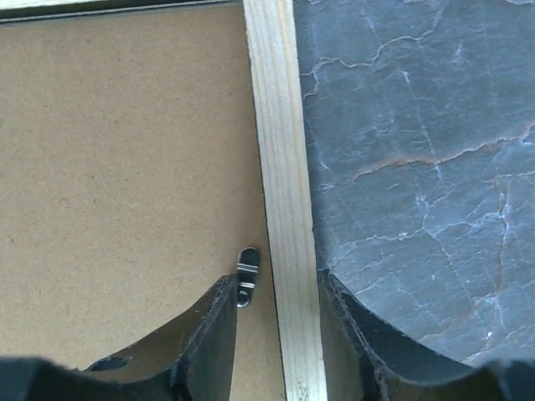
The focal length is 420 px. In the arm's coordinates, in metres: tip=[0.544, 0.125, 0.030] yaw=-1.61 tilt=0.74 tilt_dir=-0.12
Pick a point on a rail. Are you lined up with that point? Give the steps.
Rail: at (276, 147)
Where the gripper would land, going straight down: (276, 276)
Offset right in the picture ≈ 0.000 m
Offset up in the picture ≈ 0.048 m
Picture right, in the arm's axes = (cos(yaw), sin(yaw)) = (cos(-1.61), sin(-1.61)) = (-0.039, -0.999)
Picture up, in the arm's axes = (-sin(yaw), cos(yaw)) = (0.999, -0.039)
Move = offset right × picture right + offset up × picture up = 0.000 × (-0.039, -0.999) + 0.048 × (0.999, -0.039) = (0.048, -0.002) m
Goal = tip + move = (0.544, 0.125) + (0.048, -0.002) = (0.592, 0.123) m
Distance to move = √(0.048² + (-0.002)²) = 0.048 m
Lined up (within 0.02 m)? 0.048 ≥ 0.02, so no
